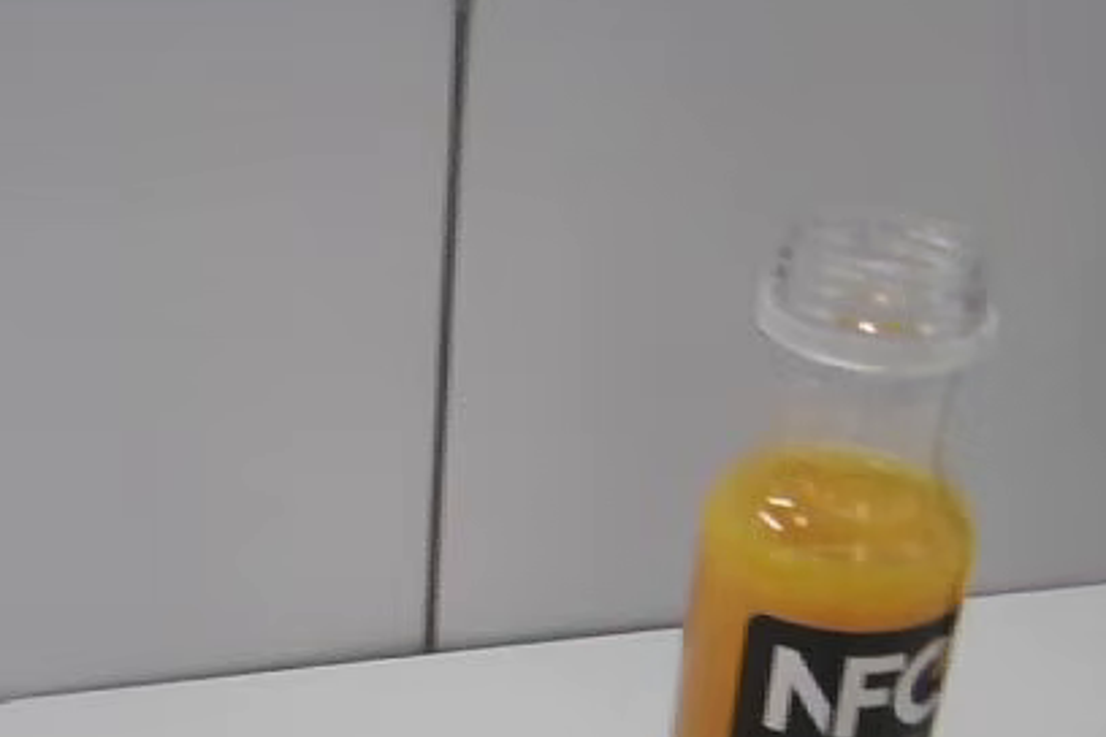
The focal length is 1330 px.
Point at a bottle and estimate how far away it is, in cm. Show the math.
Pixel: (836, 535)
Edge pixels: (687, 633), (942, 671)
Apparent size = √((942 - 687)² + (671 - 633)²) = 258 px
Physical size ≈ 4.8 cm
Depth = focal length × physical size / apparent size = 1330 × 4.8 / 258 = 24.7 cm
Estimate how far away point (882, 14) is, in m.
0.379
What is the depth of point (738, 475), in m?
0.252
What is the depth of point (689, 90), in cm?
37.2
